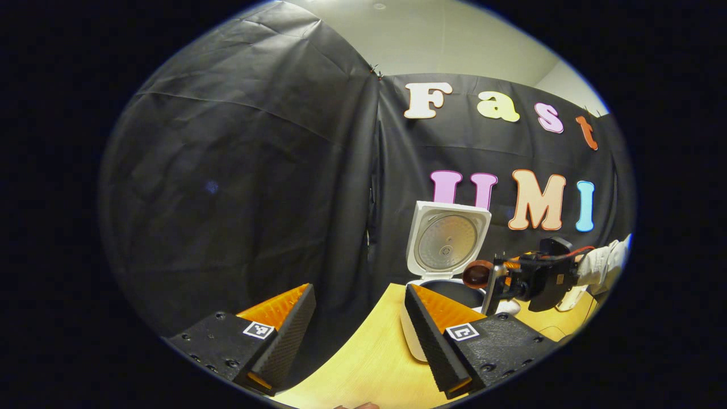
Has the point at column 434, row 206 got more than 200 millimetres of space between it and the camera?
Yes

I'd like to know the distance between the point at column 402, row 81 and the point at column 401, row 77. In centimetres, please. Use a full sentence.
The point at column 401, row 77 lies at a distance from the point at column 402, row 81 of about 4.6 centimetres.

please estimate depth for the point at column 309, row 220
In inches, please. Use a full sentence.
The distance from the camera to the point at column 309, row 220 is 20.7 inches.

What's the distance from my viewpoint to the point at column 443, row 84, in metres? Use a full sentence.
The estimated depth of the point at column 443, row 84 from the camera is 0.740 metres.

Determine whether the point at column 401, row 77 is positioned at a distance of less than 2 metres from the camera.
Yes

